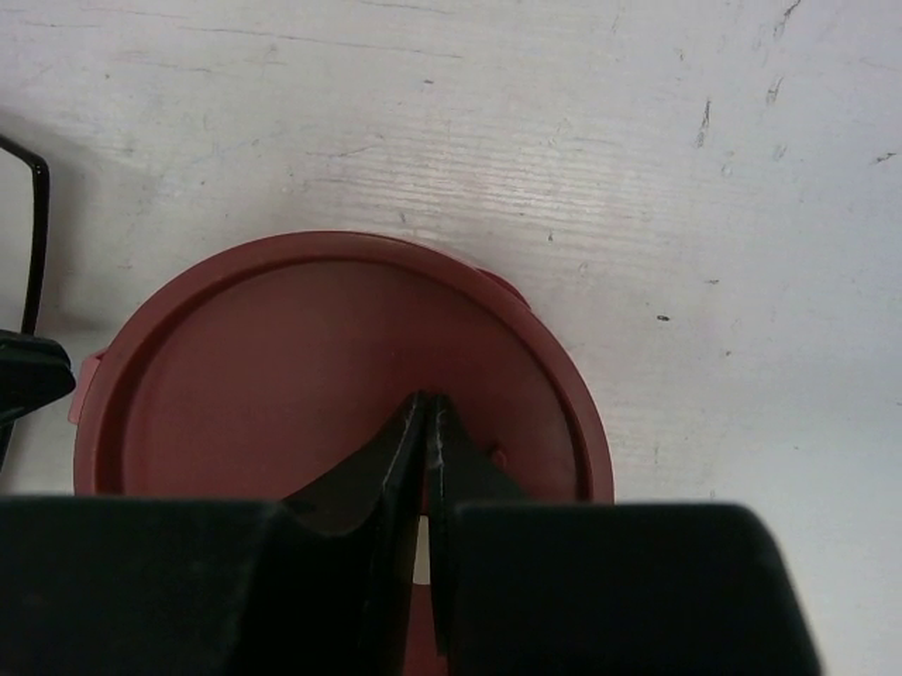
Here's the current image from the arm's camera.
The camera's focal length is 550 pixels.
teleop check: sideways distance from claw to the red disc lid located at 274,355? Just about 4.1 centimeters to the left.
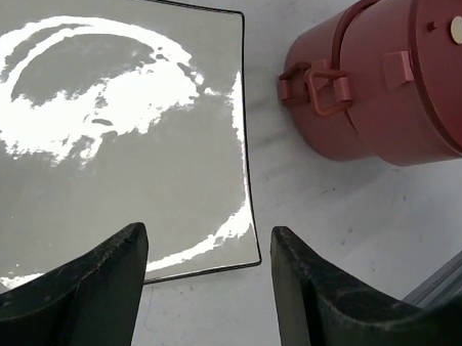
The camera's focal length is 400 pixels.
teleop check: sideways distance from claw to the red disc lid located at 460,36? Just about 18.9 centimeters to the right.
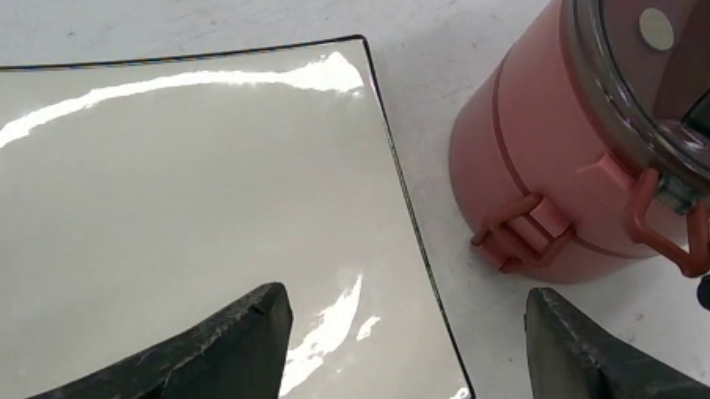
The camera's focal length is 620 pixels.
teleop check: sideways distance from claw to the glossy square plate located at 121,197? Just about 14.8 centimeters to the left.
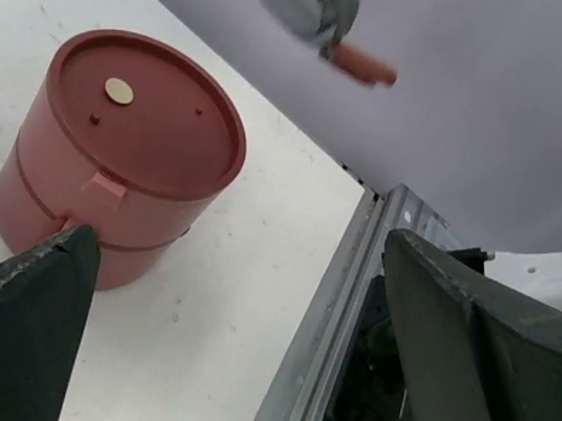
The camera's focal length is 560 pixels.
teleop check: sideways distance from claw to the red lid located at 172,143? Just about 5.4 centimeters to the left.
